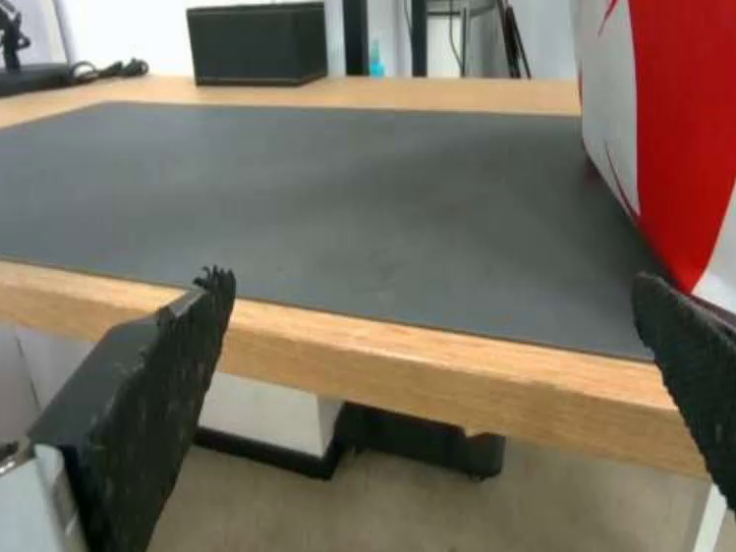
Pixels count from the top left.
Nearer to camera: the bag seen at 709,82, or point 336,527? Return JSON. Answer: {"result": "bag seen at 709,82"}
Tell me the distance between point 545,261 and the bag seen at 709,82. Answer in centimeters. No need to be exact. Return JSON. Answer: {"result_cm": 12}
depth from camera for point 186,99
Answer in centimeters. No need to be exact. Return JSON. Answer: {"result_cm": 77}
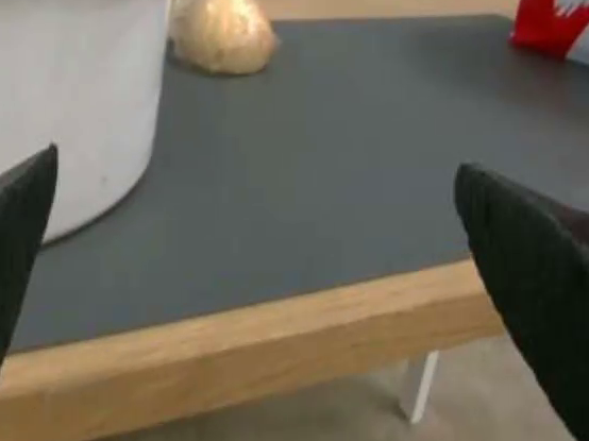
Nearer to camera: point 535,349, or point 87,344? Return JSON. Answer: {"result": "point 535,349"}
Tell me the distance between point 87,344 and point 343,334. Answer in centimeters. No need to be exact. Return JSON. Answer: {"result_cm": 10}
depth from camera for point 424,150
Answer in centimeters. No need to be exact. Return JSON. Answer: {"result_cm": 37}
